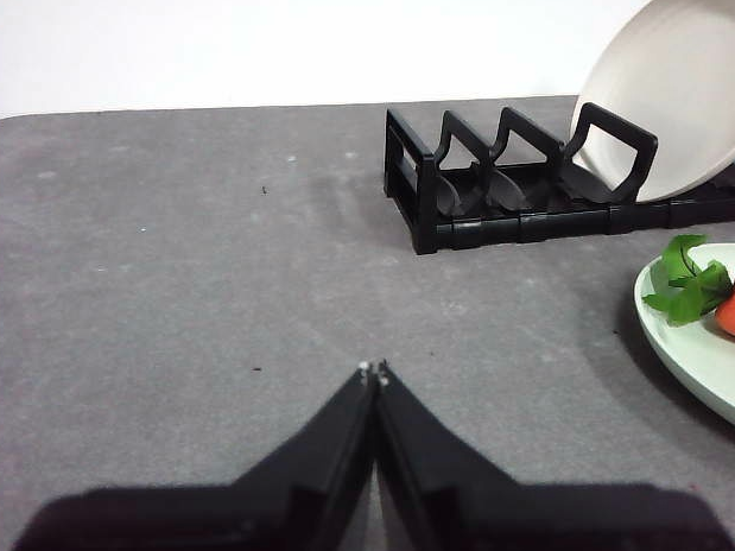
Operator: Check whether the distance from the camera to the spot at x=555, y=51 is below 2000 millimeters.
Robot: Yes.
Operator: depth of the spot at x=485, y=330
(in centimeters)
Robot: 33.7
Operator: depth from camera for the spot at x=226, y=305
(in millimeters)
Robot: 355
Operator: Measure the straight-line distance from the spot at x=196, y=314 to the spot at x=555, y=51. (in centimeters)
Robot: 66.5
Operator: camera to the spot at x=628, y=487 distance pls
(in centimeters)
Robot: 5.7
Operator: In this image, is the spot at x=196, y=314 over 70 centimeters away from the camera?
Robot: No.
